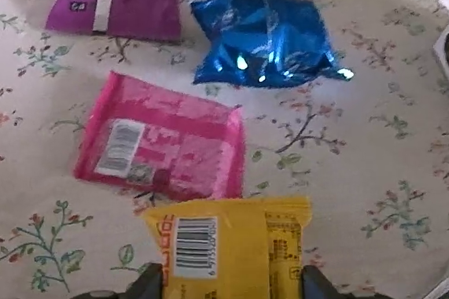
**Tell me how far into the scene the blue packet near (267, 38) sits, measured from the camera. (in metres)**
0.227 meters.

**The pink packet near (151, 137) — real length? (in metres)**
0.086 meters.

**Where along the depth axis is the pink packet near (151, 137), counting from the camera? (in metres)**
0.219 meters.

